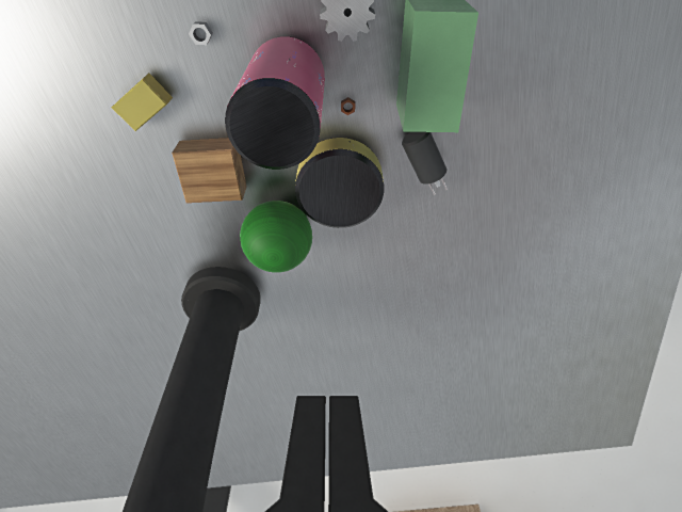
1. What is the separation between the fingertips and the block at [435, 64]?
0.313 meters.
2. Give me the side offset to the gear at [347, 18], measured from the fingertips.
0.014 meters right.
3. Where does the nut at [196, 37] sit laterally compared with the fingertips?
0.112 meters left.
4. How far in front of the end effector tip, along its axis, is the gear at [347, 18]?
0.343 meters.
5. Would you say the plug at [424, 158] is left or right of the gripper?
Right.
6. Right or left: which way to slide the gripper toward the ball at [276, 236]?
Left.
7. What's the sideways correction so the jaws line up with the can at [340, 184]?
0.008 meters right.
